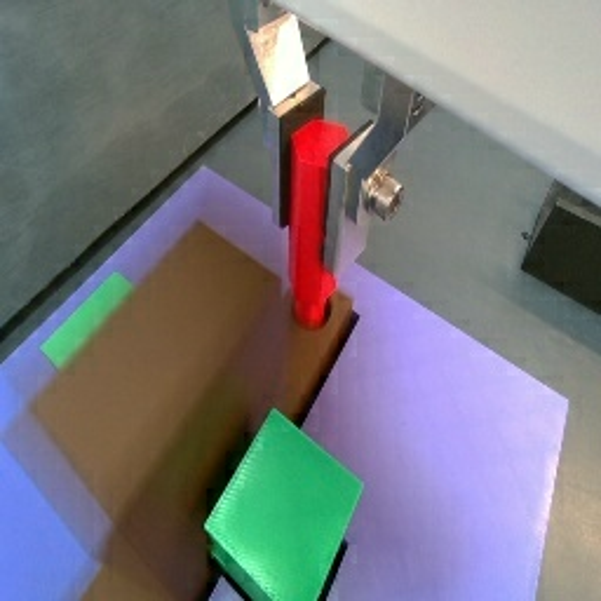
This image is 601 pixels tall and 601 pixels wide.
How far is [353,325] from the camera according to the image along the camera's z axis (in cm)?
19.2

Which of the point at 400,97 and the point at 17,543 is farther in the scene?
the point at 17,543

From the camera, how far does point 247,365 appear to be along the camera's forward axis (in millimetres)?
98

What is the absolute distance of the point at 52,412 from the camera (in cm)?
7.8

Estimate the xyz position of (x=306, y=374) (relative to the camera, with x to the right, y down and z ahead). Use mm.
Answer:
(6, 24, 163)

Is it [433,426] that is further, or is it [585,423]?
[585,423]

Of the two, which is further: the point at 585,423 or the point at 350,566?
the point at 585,423

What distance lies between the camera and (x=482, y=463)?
0.508 ft

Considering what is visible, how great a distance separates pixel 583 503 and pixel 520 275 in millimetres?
125

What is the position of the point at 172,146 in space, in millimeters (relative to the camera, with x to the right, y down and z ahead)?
(-106, -103, 320)

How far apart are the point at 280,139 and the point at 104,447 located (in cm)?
8.7

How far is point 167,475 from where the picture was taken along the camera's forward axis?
0.080 meters

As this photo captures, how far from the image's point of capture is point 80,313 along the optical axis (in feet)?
0.396

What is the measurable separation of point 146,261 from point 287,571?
0.158m

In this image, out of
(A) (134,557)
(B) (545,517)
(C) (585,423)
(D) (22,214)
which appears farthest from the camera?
(D) (22,214)

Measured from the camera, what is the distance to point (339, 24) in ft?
0.238

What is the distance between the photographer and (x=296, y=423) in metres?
0.167

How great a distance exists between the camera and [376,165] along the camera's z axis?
0.105 meters

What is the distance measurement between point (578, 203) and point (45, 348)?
0.363 meters

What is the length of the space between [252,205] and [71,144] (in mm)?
151

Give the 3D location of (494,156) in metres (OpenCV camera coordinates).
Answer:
(0.191, -0.105, 0.346)

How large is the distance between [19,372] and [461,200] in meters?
0.322

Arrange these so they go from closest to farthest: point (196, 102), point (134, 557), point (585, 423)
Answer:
point (134, 557) → point (585, 423) → point (196, 102)
